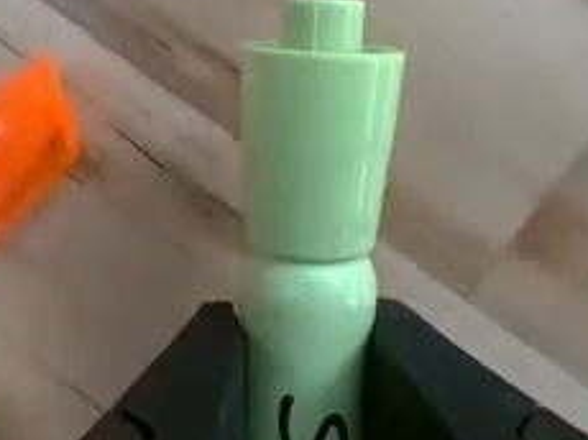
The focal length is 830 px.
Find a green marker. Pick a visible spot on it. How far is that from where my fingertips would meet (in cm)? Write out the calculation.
Where the fingertips would meet: pixel (304, 338), depth ≈ 10.9 cm
Green marker: pixel (323, 80), depth ≈ 8.7 cm
Forward = object depth - fingertip depth = 8.7 - 10.9 = -2.2 cm
Right of the fingertips ≈ 0.0 cm
Down from the fingertips ≈ -3.1 cm
Straight-line distance = sqrt(forward^2 + right^2 + down^2) = sqrt((-2.2)^2 + 0.0^2 + (-3.1)^2) = 3.8 cm
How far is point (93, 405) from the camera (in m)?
0.127
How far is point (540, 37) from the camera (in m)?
0.116
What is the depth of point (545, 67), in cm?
11.7
